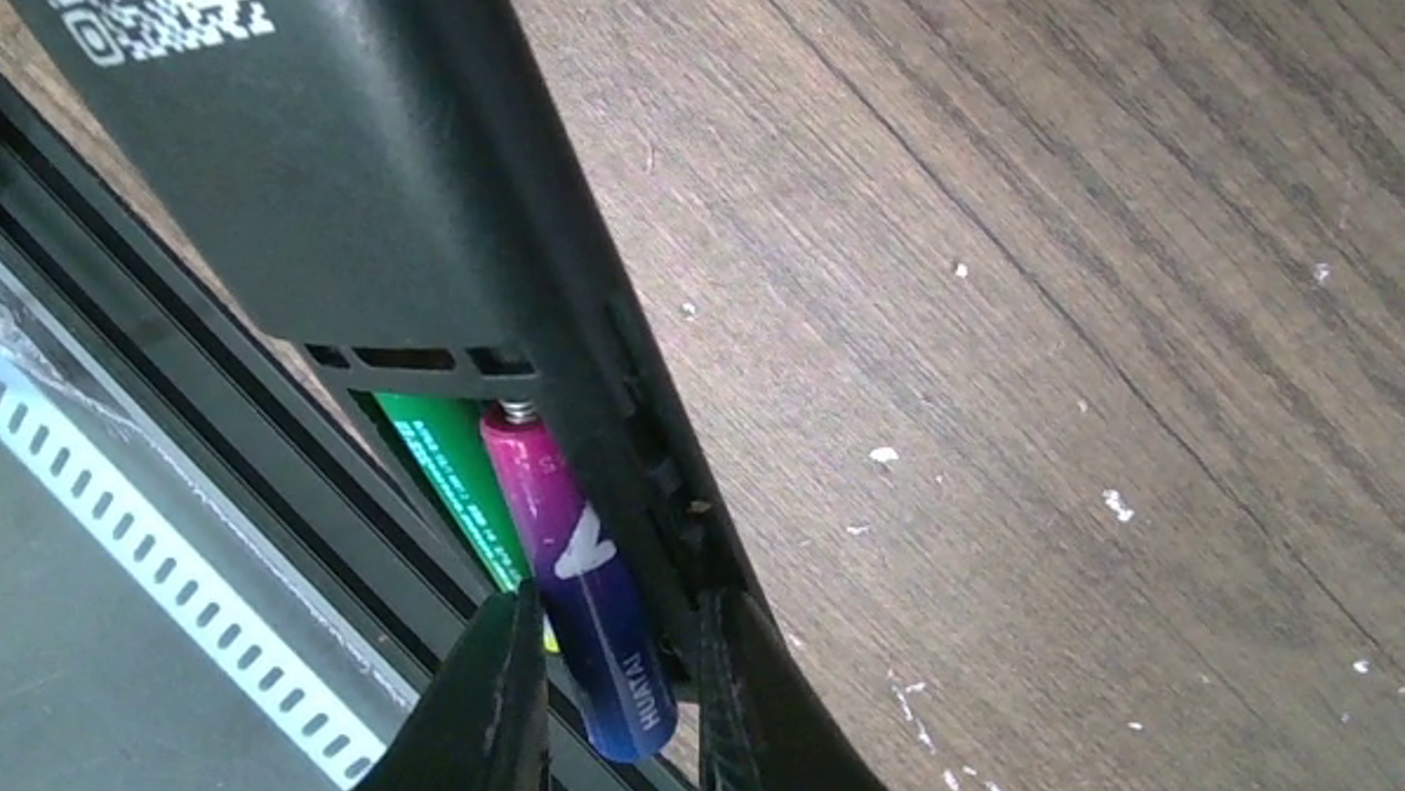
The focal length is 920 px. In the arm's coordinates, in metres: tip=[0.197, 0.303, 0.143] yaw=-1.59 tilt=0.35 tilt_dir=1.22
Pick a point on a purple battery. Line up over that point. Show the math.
Purple battery: at (591, 601)
Going straight down, the gripper lands at: (662, 644)
Offset right in the picture ≈ -0.004 m
Offset up in the picture ≈ 0.010 m
Picture right, in the arm's axes = (cos(yaw), sin(yaw)) = (cos(-1.59), sin(-1.59)) = (-0.019, -1.000)
Picture up, in the arm's axes = (-sin(yaw), cos(yaw)) = (1.000, -0.019)
Move = offset right · picture right + offset up · picture up = -0.004 · (-0.019, -1.000) + 0.010 · (1.000, -0.019) = (0.010, 0.004) m
Goal = tip + move = (0.197, 0.303) + (0.010, 0.004) = (0.207, 0.307) m
Distance to move = √(0.010² + 0.004²) = 0.011 m
Lined up before moving (within 0.02 m)? 0.011 < 0.02, so yes
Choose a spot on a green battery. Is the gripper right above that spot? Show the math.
Green battery: at (441, 429)
Going straight down, the gripper lands at: (662, 644)
Offset right in the picture ≈ -0.018 m
Offset up in the picture ≈ 0.026 m
Picture right, in the arm's axes = (cos(yaw), sin(yaw)) = (cos(-1.59), sin(-1.59)) = (-0.019, -1.000)
Picture up, in the arm's axes = (-sin(yaw), cos(yaw)) = (1.000, -0.019)
Move = offset right · picture right + offset up · picture up = -0.018 · (-0.019, -1.000) + 0.026 · (1.000, -0.019) = (0.026, 0.018) m
Goal = tip + move = (0.197, 0.303) + (0.026, 0.018) = (0.223, 0.321) m
Distance to move = √(0.026² + 0.018²) = 0.032 m
Lined up (within 0.02 m)? 0.032 ≥ 0.02, so no
